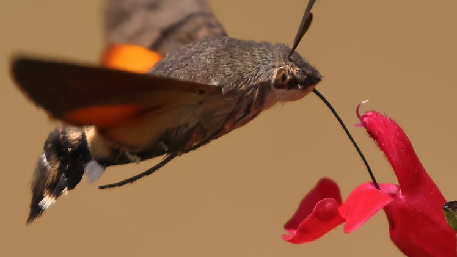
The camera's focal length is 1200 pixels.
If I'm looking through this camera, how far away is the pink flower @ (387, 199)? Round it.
Its depth is about 11 cm.

